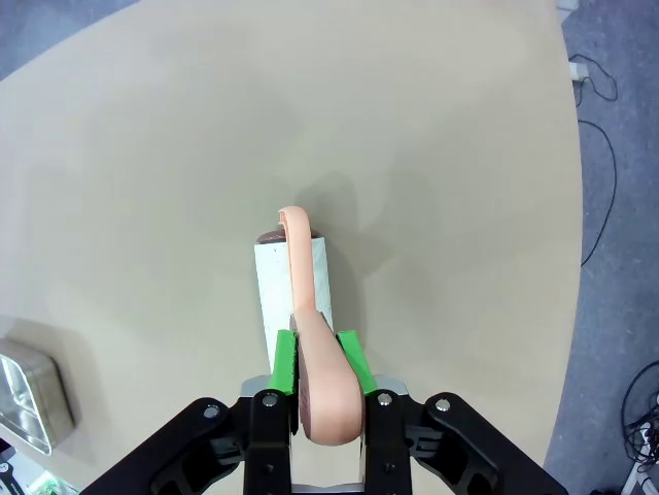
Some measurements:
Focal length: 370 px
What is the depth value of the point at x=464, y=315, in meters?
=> 0.240
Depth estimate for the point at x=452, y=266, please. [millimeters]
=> 237
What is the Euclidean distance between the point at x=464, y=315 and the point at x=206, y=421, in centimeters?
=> 19.0
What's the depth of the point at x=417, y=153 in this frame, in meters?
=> 0.231
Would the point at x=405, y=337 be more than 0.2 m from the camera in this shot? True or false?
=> true
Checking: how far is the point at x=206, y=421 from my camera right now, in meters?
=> 0.099
